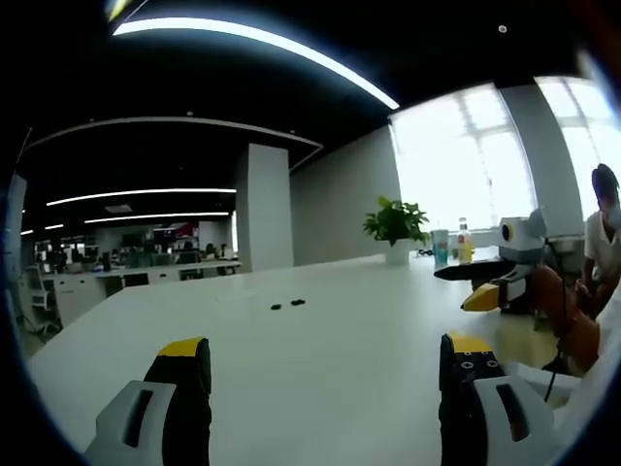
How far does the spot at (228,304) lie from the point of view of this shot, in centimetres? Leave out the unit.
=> 44.6
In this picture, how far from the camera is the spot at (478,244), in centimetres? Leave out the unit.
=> 178.4
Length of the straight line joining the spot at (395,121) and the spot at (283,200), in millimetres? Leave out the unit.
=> 2120
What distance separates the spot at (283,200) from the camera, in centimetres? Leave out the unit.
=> 314.8
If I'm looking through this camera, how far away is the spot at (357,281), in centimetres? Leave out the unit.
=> 68.8
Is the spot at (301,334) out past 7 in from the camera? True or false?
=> true
